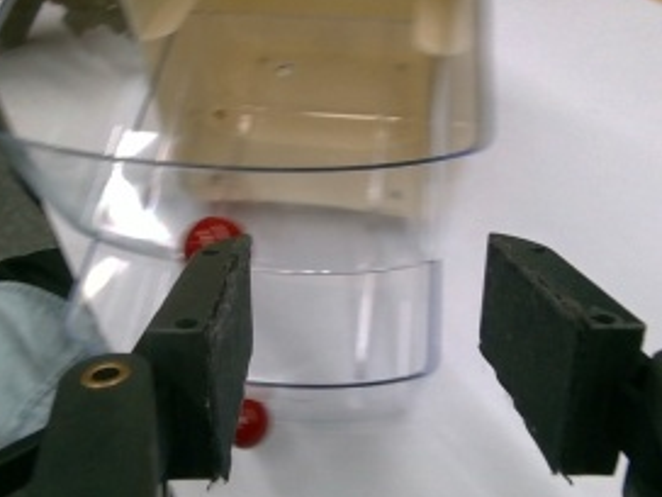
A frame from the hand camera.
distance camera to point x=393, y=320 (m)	0.244
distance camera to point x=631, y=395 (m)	0.070
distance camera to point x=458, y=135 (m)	0.326
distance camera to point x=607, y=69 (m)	0.381
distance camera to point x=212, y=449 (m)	0.074
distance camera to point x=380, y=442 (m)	0.209
